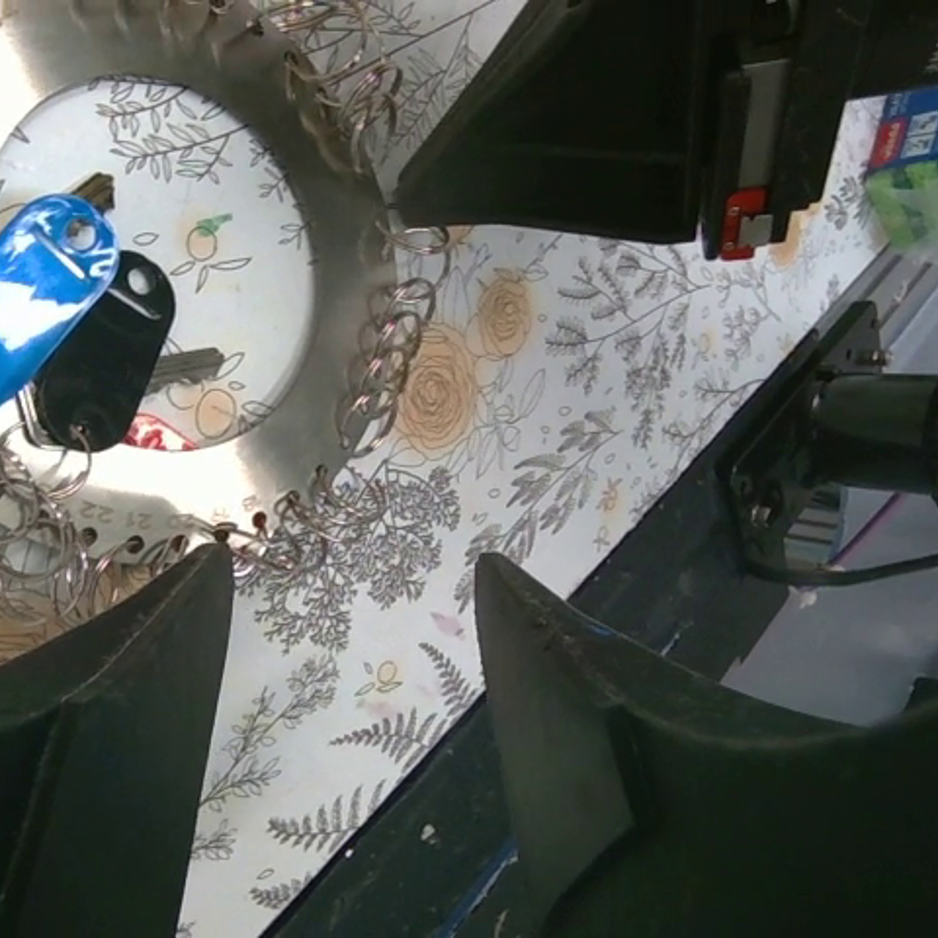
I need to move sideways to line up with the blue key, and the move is 6.4 centimeters left.
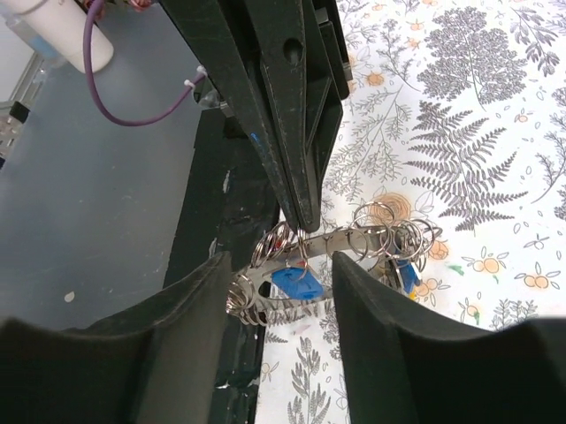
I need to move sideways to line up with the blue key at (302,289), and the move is 1.2 centimeters right.
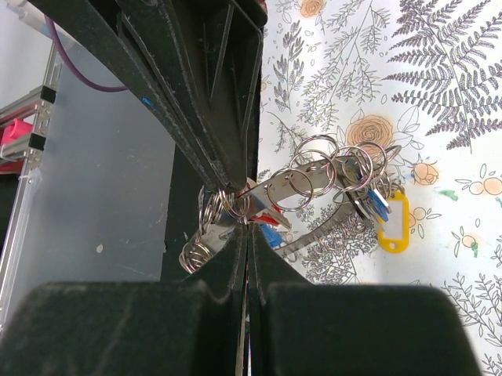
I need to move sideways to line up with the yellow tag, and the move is 11.4 centimeters right.
